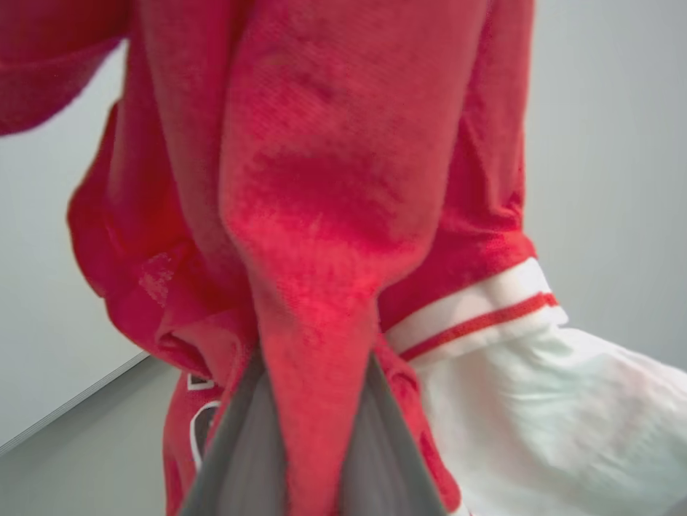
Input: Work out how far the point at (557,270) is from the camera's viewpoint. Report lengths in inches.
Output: 24.0 inches.
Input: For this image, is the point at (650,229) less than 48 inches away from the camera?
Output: yep
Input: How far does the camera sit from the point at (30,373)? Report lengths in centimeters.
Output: Close to 47.0 centimeters.
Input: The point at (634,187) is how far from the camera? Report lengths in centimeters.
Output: Roughly 50.4 centimeters from the viewpoint.
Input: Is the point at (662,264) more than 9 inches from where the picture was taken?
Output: yep
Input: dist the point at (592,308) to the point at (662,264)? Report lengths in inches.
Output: I'd say 4.5 inches.
